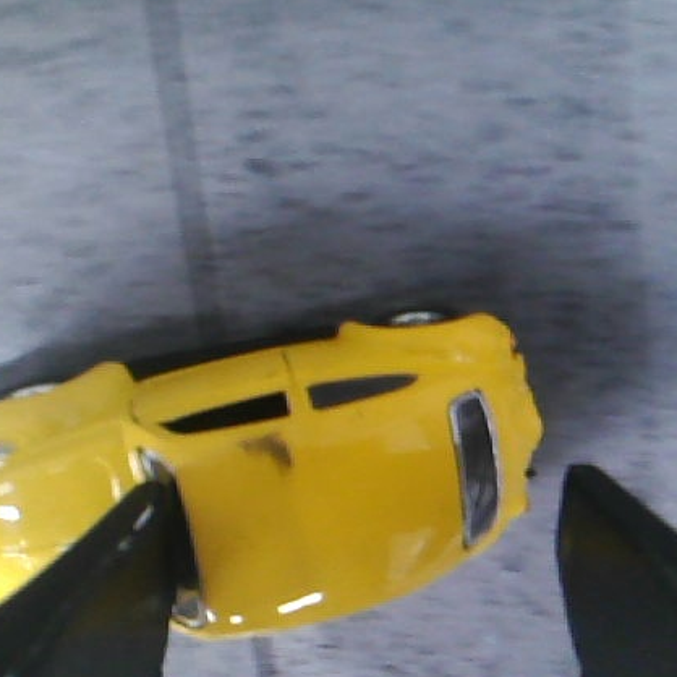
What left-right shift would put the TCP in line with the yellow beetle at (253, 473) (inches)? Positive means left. 0.7
